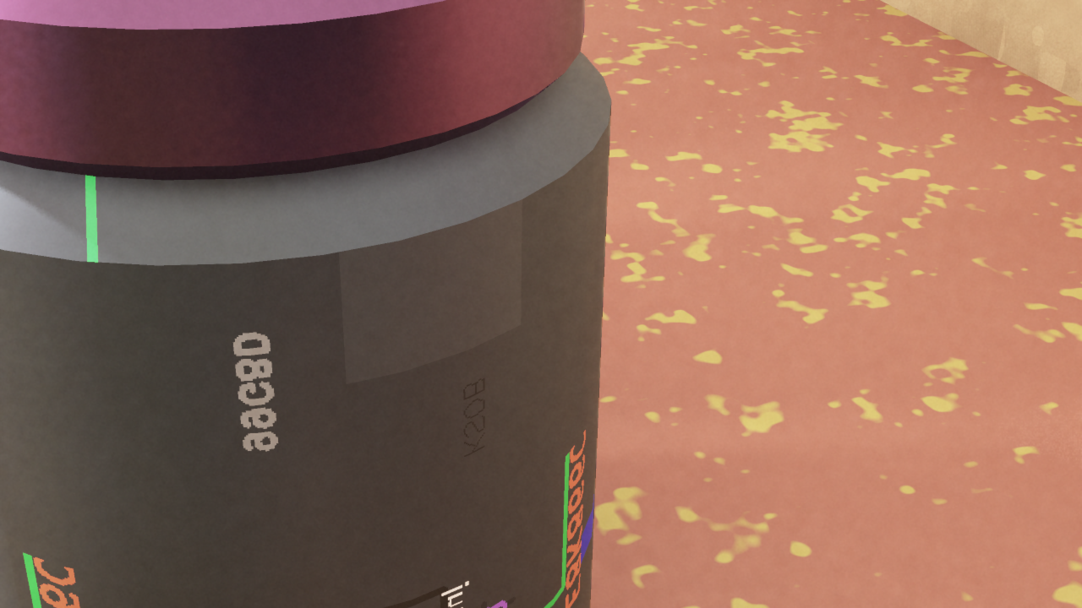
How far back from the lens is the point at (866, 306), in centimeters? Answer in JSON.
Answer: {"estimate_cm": 35.8}
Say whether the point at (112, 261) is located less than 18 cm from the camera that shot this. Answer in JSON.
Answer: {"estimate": true}
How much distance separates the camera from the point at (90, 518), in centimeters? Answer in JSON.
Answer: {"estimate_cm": 12.8}
